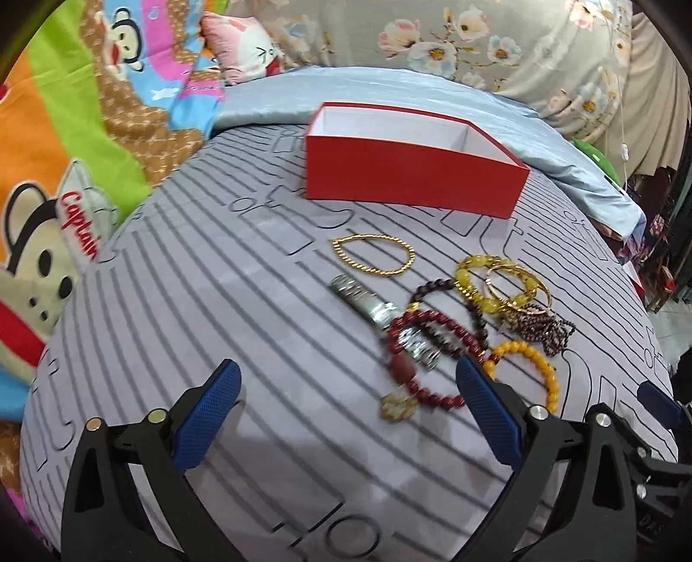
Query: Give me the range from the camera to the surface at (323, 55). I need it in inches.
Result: about 33.5 in
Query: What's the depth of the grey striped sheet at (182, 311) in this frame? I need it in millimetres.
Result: about 159 mm
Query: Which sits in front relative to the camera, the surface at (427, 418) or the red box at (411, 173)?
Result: the surface at (427, 418)
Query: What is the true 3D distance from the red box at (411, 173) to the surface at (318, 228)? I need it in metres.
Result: about 0.099 m
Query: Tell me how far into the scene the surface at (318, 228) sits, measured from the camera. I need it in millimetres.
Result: about 221 mm
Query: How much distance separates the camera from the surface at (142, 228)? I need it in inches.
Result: about 8.4 in
